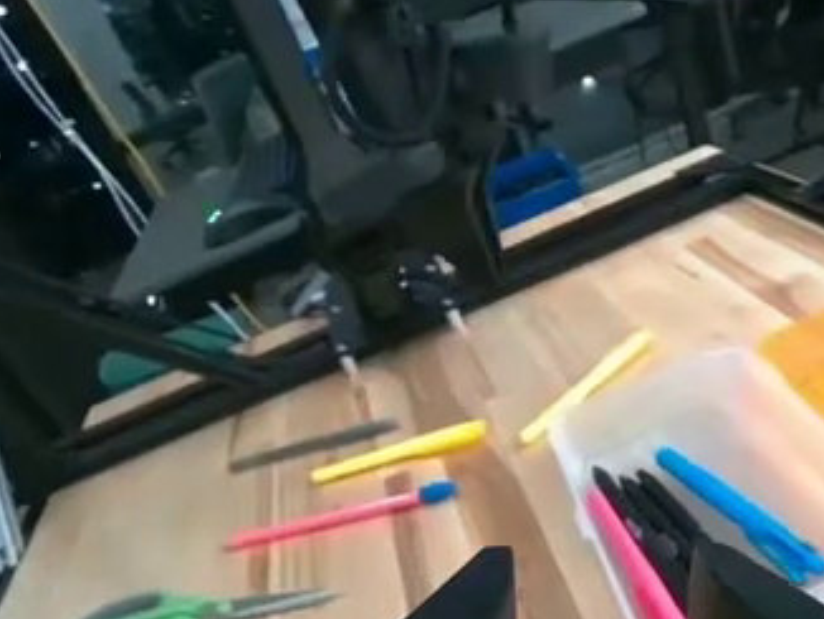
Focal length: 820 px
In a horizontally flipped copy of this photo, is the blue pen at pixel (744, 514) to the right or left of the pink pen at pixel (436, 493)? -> left
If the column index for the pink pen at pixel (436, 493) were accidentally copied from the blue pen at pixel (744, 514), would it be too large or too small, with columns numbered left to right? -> too large
